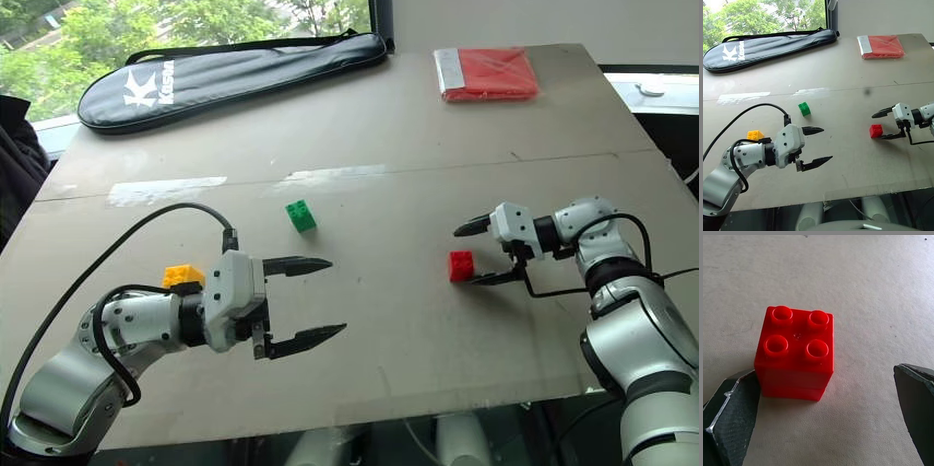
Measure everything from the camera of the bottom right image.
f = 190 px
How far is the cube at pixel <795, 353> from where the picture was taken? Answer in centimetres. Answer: Around 7.9 centimeters
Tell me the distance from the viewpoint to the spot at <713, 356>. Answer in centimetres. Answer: Around 10.5 centimeters
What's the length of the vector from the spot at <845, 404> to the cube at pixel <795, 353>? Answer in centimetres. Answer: Around 4.4 centimeters
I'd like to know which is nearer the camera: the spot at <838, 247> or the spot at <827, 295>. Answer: The spot at <827, 295>
